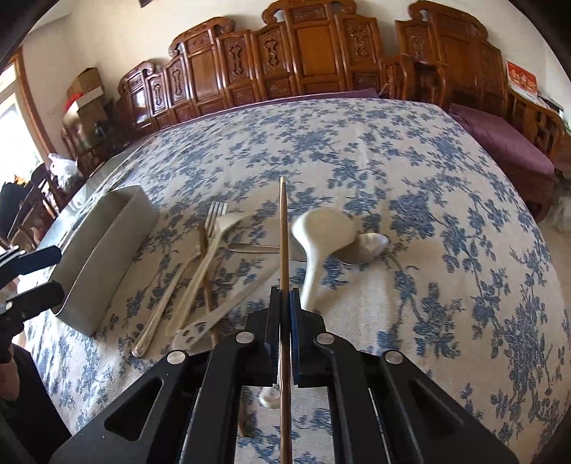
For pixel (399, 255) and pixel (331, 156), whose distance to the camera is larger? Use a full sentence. Checking pixel (399, 255) against pixel (331, 156), the farther from the camera turns out to be pixel (331, 156).
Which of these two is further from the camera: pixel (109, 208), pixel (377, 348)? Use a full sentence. As for pixel (109, 208) and pixel (377, 348), the farther away is pixel (109, 208).
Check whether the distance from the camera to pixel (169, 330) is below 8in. yes
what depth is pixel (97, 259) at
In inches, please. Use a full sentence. Pixel (97, 259) sits 7.0in from the camera.
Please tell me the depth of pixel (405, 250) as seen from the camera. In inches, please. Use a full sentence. In this image, the depth of pixel (405, 250) is roughly 6.5in.
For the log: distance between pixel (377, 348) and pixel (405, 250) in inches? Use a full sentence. Going straight from pixel (377, 348) to pixel (405, 250) covers 3.4in.
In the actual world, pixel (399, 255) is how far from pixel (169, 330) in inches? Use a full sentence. The direct distance between pixel (399, 255) and pixel (169, 330) works out to 8.0in.
